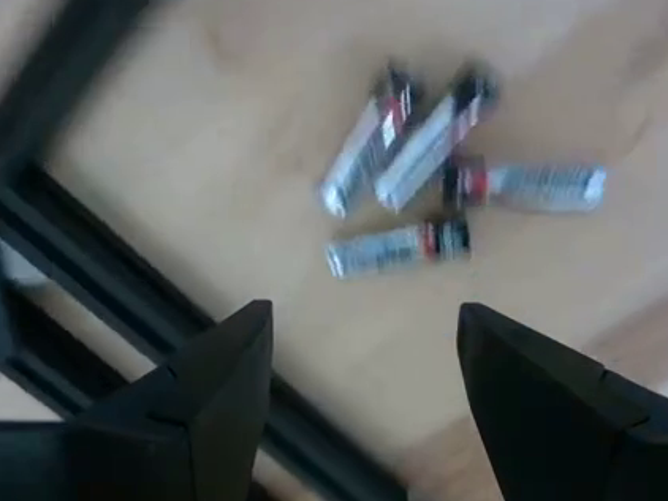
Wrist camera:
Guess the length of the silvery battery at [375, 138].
About 50 mm
